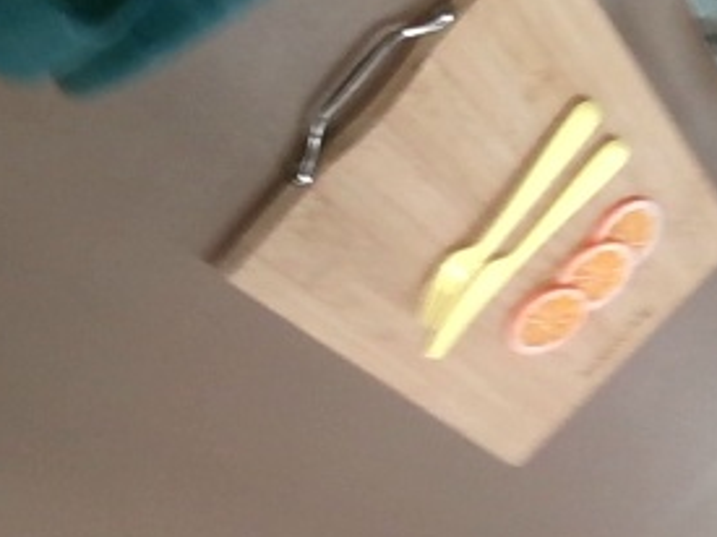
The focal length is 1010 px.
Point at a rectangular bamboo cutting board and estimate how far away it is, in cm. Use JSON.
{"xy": [345, 248], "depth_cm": 55.7}
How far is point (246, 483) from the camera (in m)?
0.66
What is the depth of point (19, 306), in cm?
49.7
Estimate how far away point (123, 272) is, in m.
0.51
